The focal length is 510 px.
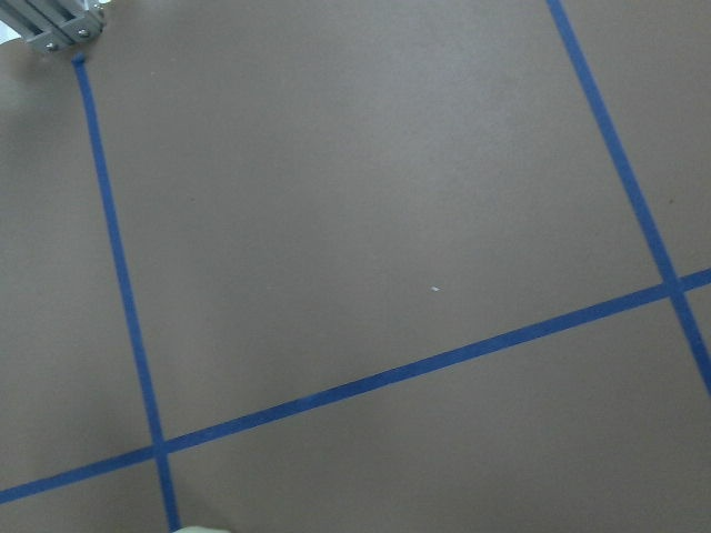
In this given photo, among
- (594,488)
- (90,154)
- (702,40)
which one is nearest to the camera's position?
(594,488)

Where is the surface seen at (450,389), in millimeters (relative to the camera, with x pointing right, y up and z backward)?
(68, -90, -370)

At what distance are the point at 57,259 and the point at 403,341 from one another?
1.005 feet

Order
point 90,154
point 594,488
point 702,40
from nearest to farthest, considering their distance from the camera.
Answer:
point 594,488 → point 702,40 → point 90,154

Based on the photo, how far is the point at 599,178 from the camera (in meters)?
0.377

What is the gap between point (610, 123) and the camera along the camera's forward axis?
1.253 ft

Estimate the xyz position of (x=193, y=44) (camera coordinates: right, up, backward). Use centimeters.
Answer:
(-14.4, 19.5, -45.5)

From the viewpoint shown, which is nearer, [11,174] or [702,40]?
[702,40]

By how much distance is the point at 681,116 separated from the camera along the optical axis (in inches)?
14.72

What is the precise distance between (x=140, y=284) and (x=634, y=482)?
1.298 feet

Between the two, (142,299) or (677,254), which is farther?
(142,299)

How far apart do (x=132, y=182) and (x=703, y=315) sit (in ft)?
1.487

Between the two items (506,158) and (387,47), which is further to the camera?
(387,47)

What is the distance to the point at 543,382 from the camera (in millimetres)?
360

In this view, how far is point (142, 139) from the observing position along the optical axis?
448 millimetres

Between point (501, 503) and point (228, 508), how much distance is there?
0.198 m

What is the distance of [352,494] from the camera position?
0.369 m

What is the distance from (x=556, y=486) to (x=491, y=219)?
0.630 feet

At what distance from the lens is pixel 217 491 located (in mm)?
386

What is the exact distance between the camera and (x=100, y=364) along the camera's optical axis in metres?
0.419

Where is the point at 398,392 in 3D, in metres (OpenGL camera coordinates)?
(0.031, -0.094, -0.375)

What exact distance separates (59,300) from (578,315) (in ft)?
1.366

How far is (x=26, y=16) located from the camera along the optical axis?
43.2cm
